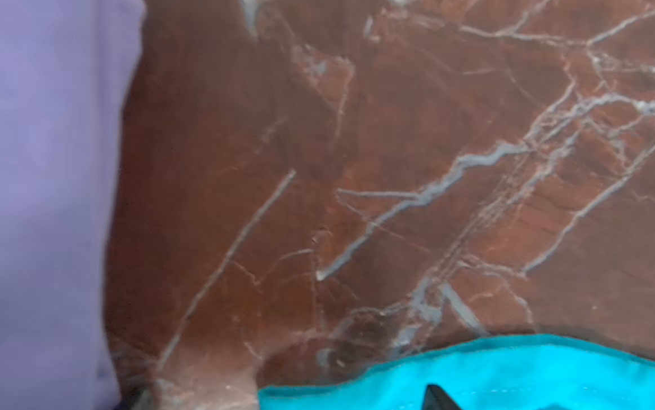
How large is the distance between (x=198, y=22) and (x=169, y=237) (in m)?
0.052

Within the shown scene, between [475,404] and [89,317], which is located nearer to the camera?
[89,317]

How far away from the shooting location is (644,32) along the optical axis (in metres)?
0.127

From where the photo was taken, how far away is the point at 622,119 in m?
0.128

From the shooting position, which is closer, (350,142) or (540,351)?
(350,142)

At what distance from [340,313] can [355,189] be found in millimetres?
33

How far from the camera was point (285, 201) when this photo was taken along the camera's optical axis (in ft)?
0.332

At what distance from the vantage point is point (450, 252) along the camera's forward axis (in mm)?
116

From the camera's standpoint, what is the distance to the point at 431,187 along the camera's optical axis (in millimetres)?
112

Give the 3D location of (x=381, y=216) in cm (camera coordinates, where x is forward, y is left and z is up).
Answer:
(10.9, -1.4, -0.3)

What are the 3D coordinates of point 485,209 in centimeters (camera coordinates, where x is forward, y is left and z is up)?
(11.8, -4.6, -0.1)

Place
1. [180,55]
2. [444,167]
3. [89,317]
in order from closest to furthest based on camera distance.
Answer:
[89,317], [180,55], [444,167]

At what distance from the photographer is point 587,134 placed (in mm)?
125

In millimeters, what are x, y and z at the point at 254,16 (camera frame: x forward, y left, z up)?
(95, 19, 45)

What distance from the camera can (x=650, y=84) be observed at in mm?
129

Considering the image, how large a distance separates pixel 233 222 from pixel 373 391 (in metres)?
0.061

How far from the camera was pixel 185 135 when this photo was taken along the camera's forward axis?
3.64 inches

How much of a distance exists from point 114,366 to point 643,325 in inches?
6.43

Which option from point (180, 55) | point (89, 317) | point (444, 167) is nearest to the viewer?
point (89, 317)

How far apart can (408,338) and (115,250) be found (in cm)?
8.4

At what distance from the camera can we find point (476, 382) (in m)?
0.121

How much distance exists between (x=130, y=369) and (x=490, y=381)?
0.104 meters

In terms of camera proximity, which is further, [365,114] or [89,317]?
[365,114]
